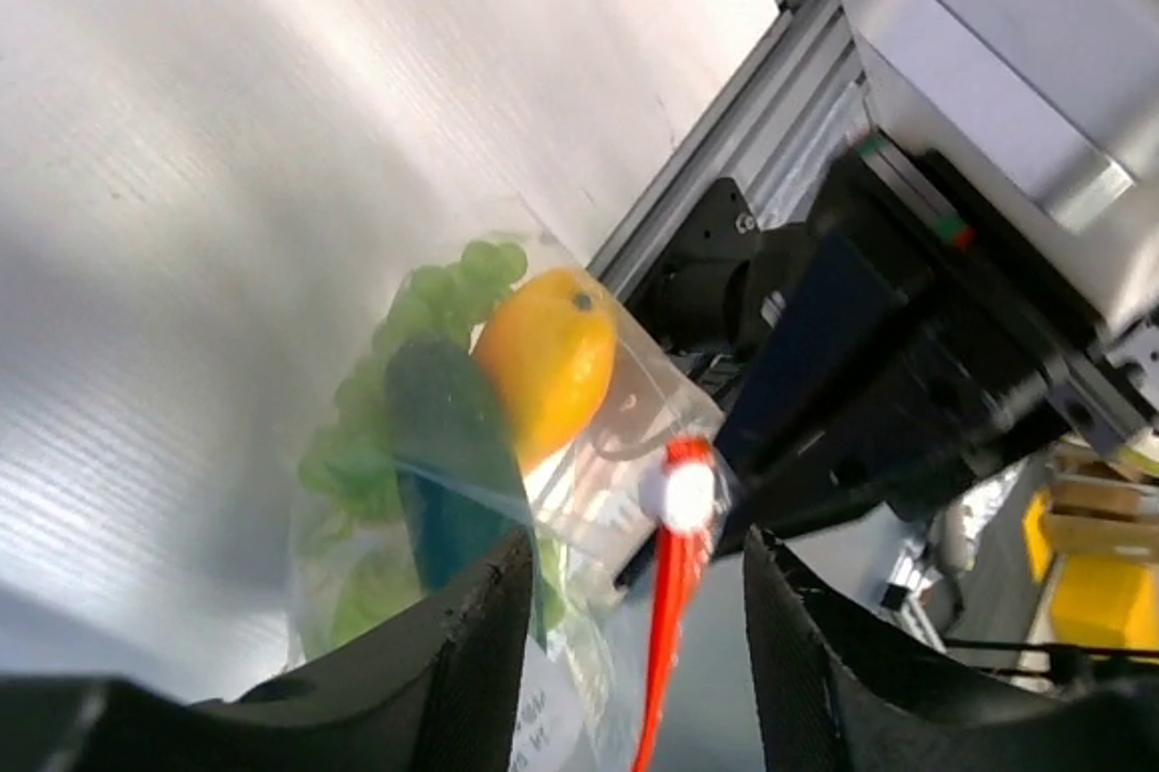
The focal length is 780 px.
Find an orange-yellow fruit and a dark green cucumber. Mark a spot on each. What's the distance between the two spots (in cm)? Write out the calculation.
Orange-yellow fruit: pixel (543, 360), depth ≈ 30.2 cm
Dark green cucumber: pixel (455, 473), depth ≈ 28.5 cm
Difference across the image ≈ 5.3 cm
Depth difference = 30.2 − 28.5 = 1.7 cm
Distance = √(difference across the image² + depth difference²) = √(5.3² + 1.7²) = 5.6 cm
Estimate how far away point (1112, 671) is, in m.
2.299
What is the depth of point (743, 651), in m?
0.663
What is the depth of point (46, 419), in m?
0.302
